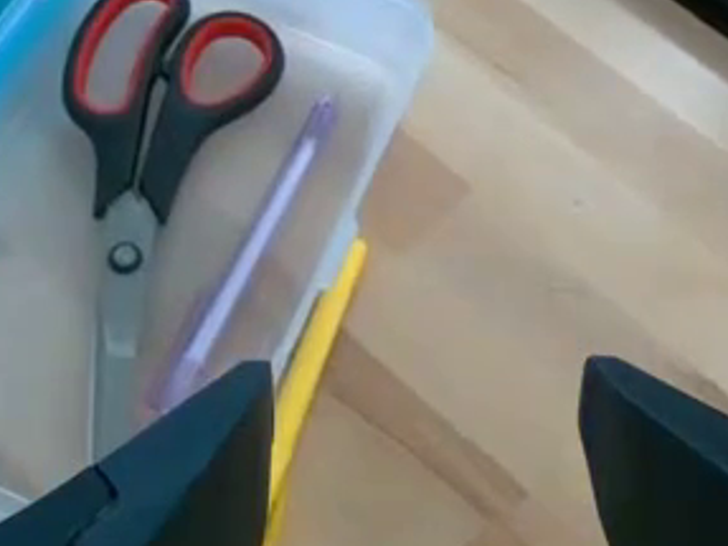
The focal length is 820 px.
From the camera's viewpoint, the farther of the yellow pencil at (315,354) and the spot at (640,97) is the spot at (640,97).
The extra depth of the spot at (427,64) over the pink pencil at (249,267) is 4.6 centimetres.
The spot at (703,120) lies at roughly 33.5 centimetres from the camera.
